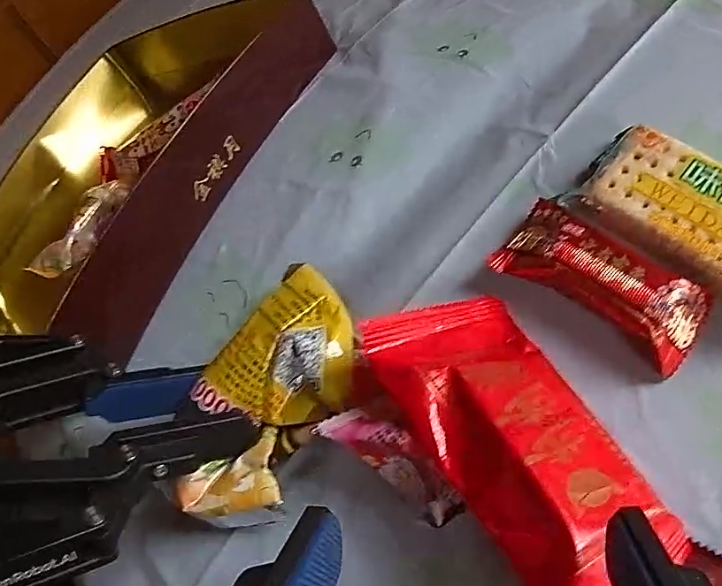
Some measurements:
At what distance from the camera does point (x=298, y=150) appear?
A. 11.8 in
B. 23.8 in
A. 11.8 in

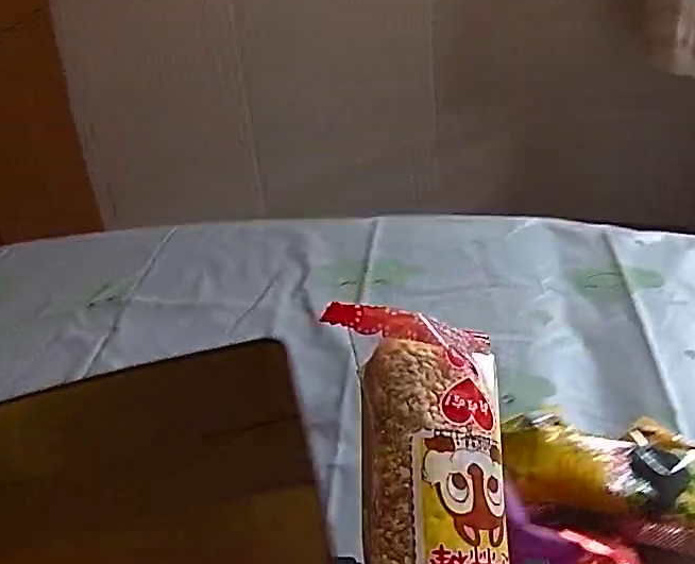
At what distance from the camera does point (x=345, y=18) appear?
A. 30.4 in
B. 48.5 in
B. 48.5 in

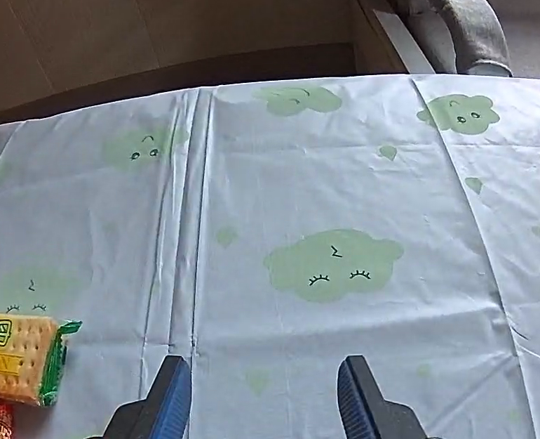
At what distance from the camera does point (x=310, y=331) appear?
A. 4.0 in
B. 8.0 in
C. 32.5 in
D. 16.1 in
B. 8.0 in

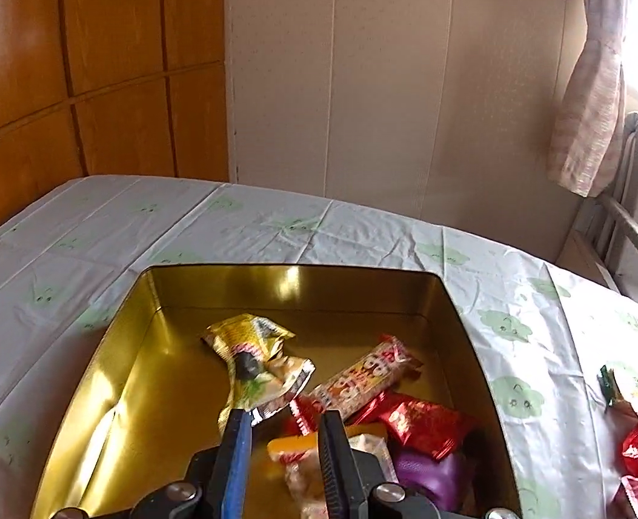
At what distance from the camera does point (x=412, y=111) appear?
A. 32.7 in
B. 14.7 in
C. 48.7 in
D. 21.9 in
C. 48.7 in

